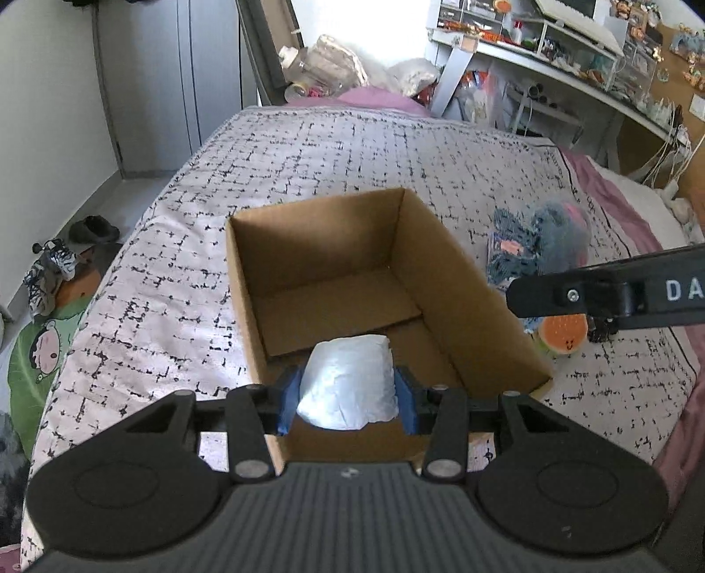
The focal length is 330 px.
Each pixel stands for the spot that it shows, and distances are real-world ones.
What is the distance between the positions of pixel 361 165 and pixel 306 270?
26.8 centimetres

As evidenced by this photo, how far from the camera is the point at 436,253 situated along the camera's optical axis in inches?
9.66

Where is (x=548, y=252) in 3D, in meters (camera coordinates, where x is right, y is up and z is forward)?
(0.233, 0.049, 0.329)

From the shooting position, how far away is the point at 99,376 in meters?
0.22

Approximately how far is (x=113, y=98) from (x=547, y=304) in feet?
5.58

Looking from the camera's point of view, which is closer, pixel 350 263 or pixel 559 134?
pixel 350 263

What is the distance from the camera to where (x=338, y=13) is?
827 millimetres

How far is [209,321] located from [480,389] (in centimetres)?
23.7

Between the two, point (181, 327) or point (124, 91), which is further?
point (124, 91)

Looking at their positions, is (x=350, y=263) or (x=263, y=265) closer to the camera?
(x=263, y=265)

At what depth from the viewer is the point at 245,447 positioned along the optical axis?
0.07 m

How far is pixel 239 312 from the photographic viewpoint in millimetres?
184

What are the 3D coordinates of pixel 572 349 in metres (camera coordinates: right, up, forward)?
(0.204, -0.049, 0.245)

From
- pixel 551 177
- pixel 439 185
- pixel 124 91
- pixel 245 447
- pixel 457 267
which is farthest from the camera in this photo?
pixel 124 91

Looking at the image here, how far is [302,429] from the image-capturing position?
21.7 cm

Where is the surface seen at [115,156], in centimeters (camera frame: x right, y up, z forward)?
(-114.1, 67.7, 120.6)

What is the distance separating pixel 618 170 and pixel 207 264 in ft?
5.17

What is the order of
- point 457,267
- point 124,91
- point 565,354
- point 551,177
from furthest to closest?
point 124,91 → point 551,177 → point 565,354 → point 457,267

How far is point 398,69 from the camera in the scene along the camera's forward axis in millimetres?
825

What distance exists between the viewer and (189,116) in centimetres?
111.9

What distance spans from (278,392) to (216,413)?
0.03m

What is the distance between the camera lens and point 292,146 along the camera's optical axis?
0.51 metres

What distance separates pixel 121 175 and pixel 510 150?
1652 millimetres
